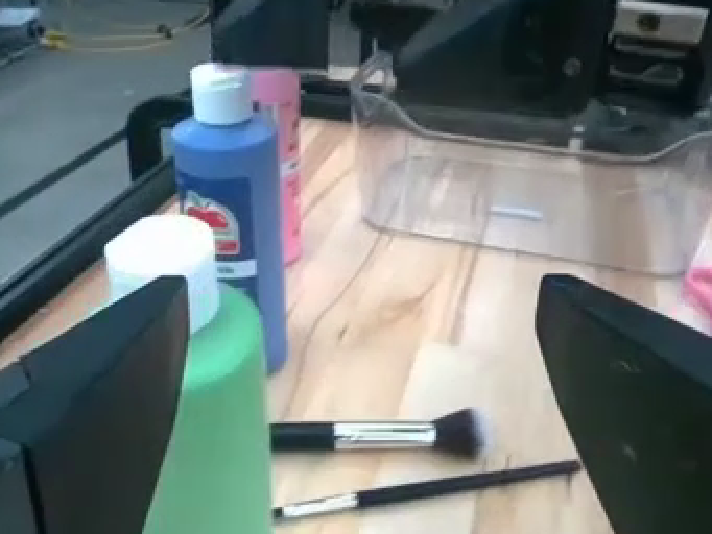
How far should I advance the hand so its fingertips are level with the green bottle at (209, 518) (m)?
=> 0.047
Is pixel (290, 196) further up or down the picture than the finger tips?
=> Up
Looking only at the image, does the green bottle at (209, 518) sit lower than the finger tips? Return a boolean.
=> True
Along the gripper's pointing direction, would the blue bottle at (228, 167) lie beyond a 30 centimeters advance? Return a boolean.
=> False
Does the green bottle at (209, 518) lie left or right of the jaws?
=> left
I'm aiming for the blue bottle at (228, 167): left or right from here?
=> left
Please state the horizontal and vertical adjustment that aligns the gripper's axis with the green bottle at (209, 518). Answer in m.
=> 0.039 to the left, 0.094 down
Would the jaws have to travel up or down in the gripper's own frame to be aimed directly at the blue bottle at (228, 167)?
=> down
